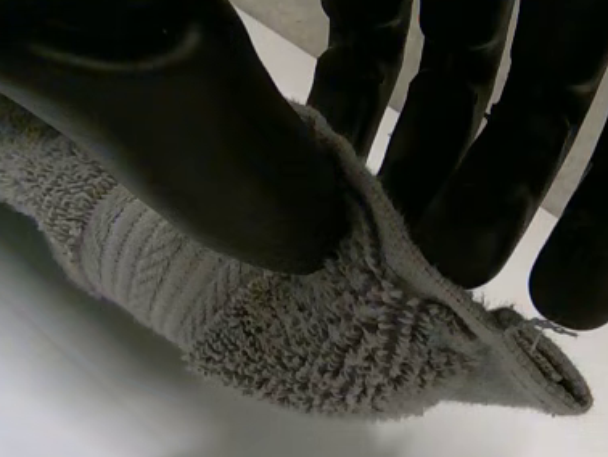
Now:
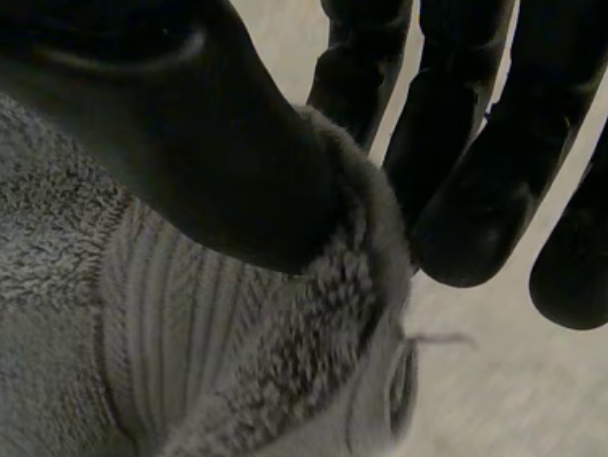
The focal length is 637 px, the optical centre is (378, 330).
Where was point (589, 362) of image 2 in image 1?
out of view
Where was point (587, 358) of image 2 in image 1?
out of view
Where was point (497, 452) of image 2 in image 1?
out of view
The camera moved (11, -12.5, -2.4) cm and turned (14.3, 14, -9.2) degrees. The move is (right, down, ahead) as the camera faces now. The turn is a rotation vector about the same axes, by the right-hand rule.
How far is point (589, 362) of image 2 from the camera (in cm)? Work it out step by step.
Match in image 1: out of view, so can't triangulate
Depth by eye ≈ 63.4 cm
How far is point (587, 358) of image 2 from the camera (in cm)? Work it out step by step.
Match in image 1: out of view, so can't triangulate
Depth by eye ≈ 63.4 cm
